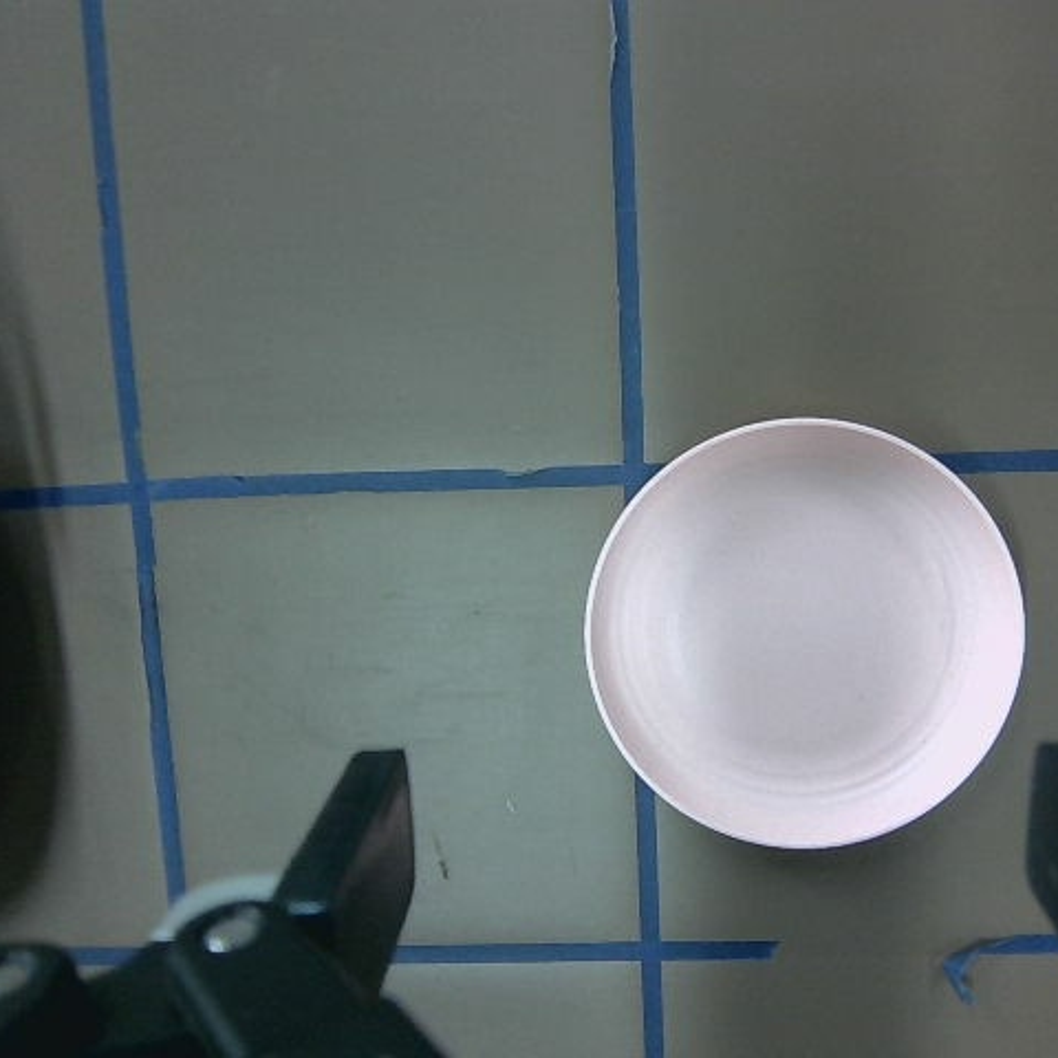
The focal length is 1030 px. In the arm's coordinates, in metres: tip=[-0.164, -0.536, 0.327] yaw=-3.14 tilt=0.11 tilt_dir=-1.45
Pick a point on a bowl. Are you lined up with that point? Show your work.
Bowl: at (805, 600)
Going straight down, the gripper lands at: (695, 541)
Gap right in the picture ≈ 0.052 m
Gap up in the picture ≈ -0.030 m
Picture right, in the arm's axes = (cos(yaw), sin(yaw)) = (cos(-3.14), sin(-3.14)) = (-1.000, -0.002)
Picture up, in the arm's axes = (-sin(yaw), cos(yaw)) = (0.002, -1.000)
Move = gap right × picture right + gap up × picture up = 0.052 × (-1.000, -0.002) + (-0.030) × (0.002, -1.000) = (-0.052, 0.030) m
Target = tip + move = (-0.164, -0.536) + (-0.052, 0.030) = (-0.216, -0.506) m
Length of the move = √((-0.052)² + 0.030²) = 0.060 m
Lined up (within 0.02 m)? 0.060 ≥ 0.02, so no
